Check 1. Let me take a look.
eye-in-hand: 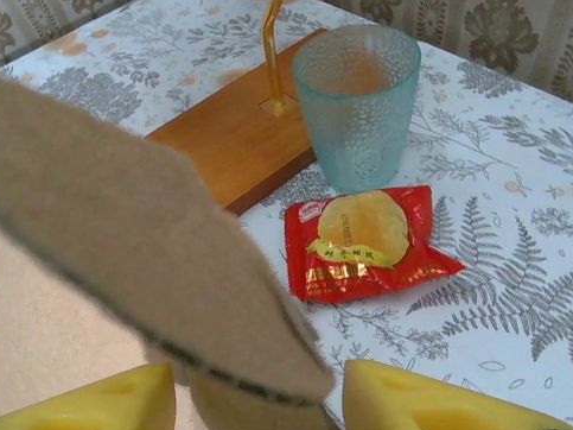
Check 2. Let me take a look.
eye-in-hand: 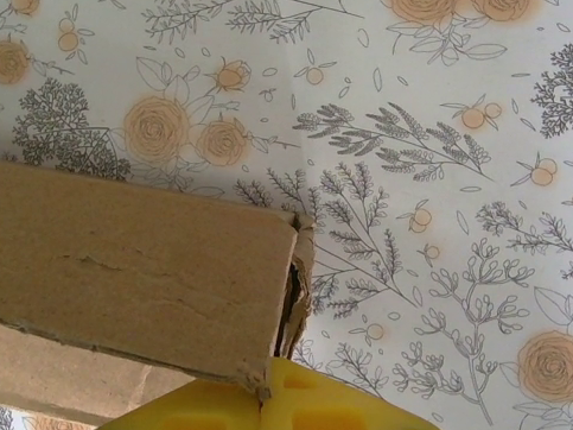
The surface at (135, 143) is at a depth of 271 millimeters.
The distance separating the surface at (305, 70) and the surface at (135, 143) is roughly 108 millimeters.
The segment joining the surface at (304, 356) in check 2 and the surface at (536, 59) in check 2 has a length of 207 millimeters.
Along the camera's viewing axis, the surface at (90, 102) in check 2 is 272 millimeters out.
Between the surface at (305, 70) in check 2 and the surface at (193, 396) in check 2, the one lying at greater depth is the surface at (305, 70) in check 2.
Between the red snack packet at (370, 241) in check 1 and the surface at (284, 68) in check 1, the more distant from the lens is the surface at (284, 68) in check 1.
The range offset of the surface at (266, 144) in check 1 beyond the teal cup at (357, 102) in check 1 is 103 millimeters.
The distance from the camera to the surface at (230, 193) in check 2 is 269 millimeters.
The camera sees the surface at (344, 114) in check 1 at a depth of 270 millimeters.
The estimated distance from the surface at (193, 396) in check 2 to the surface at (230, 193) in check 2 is 197 millimeters.
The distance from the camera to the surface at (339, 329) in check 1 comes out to 279 millimeters.
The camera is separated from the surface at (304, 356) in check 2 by 270 millimeters.
